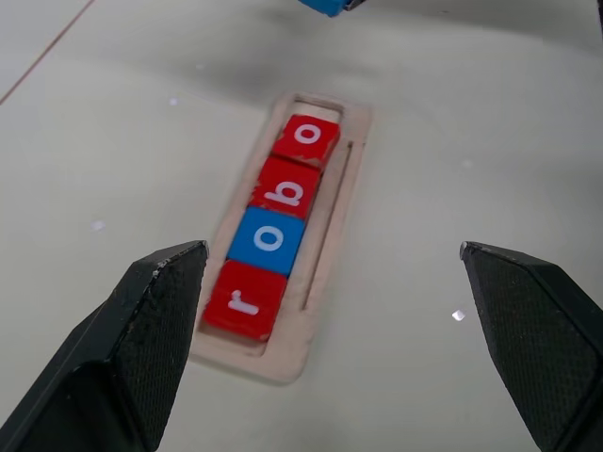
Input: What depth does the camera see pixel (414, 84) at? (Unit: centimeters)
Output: 23.6 cm.
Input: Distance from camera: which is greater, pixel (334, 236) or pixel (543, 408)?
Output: Pixel (334, 236).
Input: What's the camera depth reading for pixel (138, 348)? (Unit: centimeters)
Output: 6.3 cm.
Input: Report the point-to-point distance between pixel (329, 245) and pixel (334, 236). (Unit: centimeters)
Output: 0.5 cm.
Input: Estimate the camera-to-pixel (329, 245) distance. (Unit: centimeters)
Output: 18.2 cm.
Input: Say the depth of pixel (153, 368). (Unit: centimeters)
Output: 6.7 cm.
